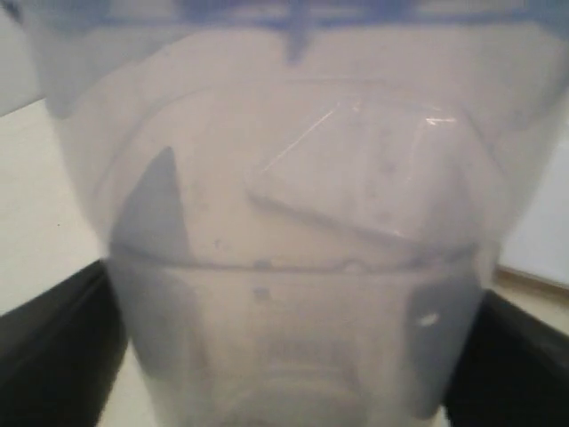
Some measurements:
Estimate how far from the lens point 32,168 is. ~33.1 centimeters
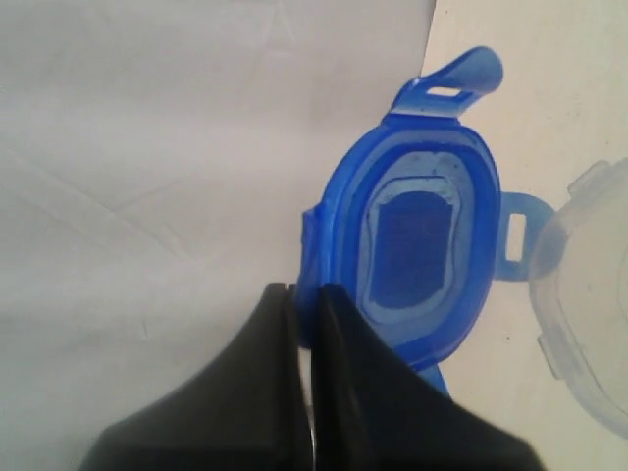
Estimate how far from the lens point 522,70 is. ~40.8 centimeters
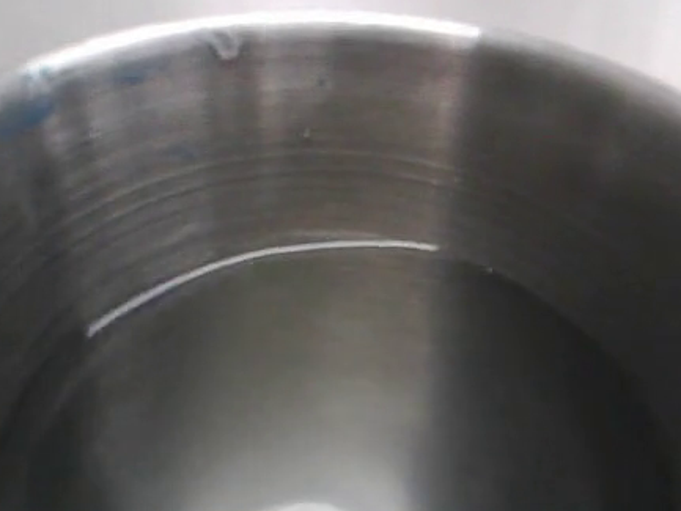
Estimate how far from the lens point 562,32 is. ~19.9 centimeters
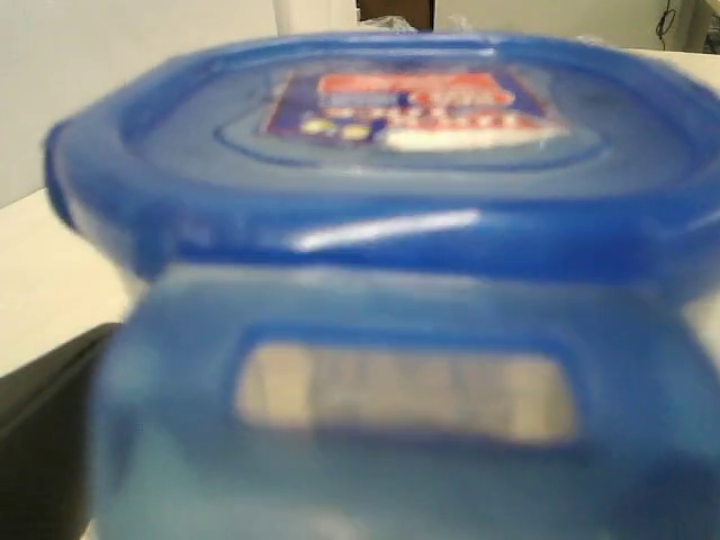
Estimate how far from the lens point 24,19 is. ~43.8 centimeters
